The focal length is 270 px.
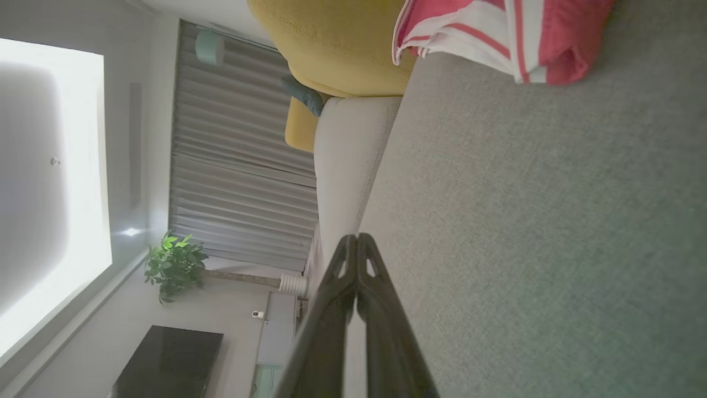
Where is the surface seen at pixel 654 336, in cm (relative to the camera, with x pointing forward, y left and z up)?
(9.3, -11.0, -4.2)

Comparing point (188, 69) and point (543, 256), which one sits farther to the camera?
point (188, 69)

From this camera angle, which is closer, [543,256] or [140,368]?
[543,256]

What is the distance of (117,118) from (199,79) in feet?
3.305

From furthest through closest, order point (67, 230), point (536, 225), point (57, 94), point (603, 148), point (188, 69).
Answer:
point (188, 69) → point (67, 230) → point (57, 94) → point (536, 225) → point (603, 148)

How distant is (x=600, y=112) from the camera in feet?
0.397

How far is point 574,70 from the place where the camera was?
12.6cm

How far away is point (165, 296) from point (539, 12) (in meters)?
4.049

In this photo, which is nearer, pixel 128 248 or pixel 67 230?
pixel 67 230

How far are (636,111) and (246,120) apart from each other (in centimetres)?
398.6

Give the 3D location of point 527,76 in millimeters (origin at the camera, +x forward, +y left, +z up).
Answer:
(141, -92, 76)

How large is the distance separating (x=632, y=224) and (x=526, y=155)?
6.5 cm

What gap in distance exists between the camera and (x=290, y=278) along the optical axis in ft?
12.626

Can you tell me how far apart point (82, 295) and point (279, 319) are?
218.8 cm

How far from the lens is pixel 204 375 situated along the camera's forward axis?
2.498m

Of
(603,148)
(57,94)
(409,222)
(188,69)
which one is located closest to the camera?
(603,148)

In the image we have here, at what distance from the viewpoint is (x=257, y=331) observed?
3.117 metres

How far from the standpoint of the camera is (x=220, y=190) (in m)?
3.914

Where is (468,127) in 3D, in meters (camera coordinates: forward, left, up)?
(0.208, -0.088, 0.072)

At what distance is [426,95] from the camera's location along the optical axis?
0.293 m

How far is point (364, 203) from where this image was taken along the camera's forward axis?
0.659m

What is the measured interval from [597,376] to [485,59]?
168 millimetres

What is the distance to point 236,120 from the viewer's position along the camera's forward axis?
11.626ft
